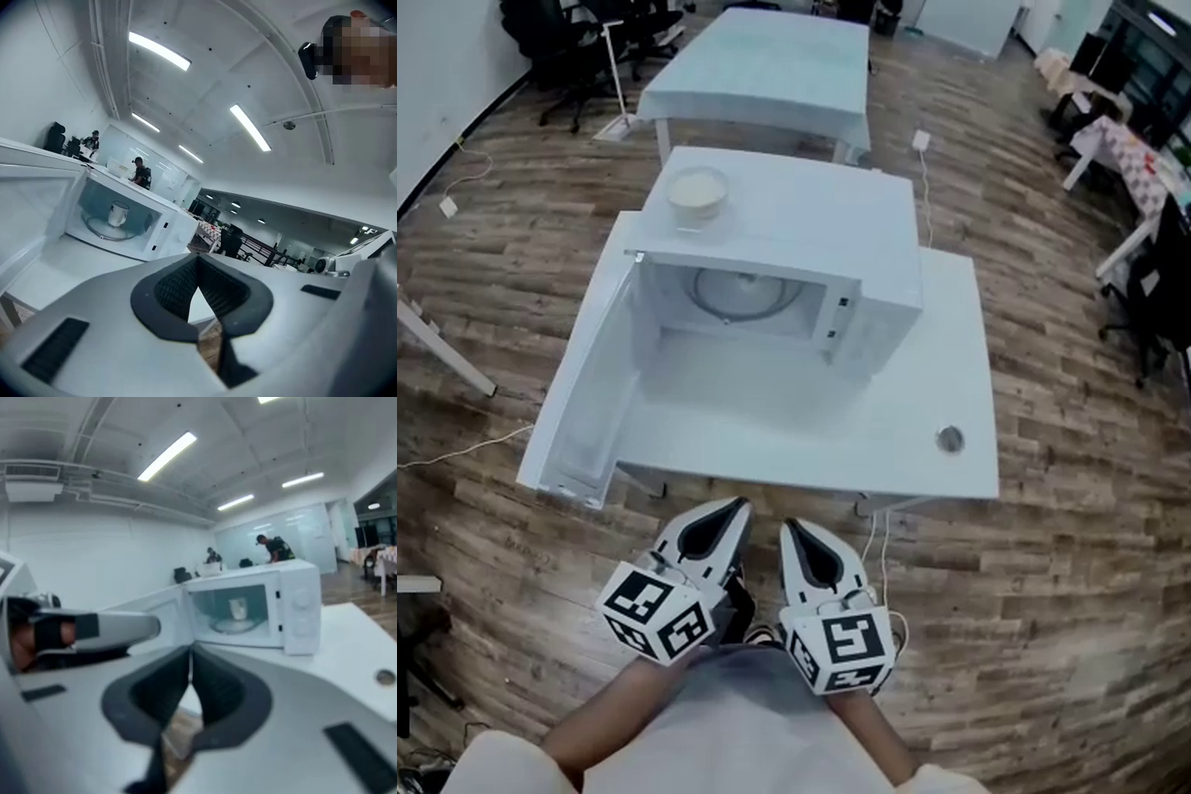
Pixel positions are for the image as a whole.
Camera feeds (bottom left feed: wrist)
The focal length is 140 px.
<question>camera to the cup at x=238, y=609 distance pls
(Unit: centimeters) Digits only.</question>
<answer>56</answer>
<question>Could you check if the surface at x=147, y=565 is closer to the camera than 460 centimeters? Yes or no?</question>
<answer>yes</answer>
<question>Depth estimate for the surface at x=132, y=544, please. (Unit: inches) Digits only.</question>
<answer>124</answer>
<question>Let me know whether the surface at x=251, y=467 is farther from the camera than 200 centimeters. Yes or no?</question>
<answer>yes</answer>
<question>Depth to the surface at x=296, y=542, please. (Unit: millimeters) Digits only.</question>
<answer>4024</answer>
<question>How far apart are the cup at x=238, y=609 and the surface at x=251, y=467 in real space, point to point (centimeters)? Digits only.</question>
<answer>484</answer>
